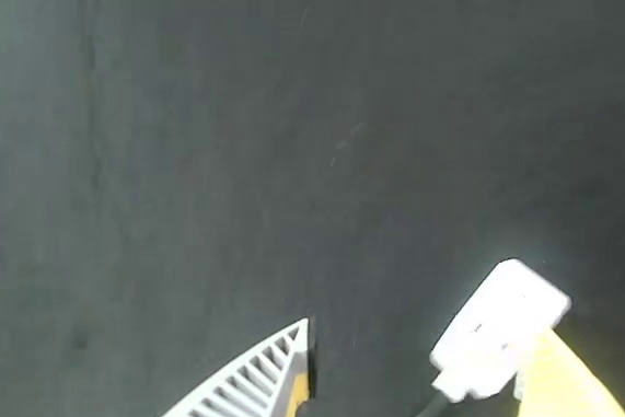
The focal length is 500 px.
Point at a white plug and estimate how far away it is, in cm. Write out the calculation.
Pixel: (514, 303)
Opposite edges: (445, 394), (540, 277)
Apparent size = sqrt((540 - 445)^2 + (394 - 277)^2) = 151 px
Actual size: about 6.5 cm
Depth = focal length * actual size / apparent size = 500 * 6.5 / 151 = 21.5 cm
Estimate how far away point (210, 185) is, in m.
0.256
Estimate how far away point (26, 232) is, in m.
0.258
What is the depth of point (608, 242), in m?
0.226
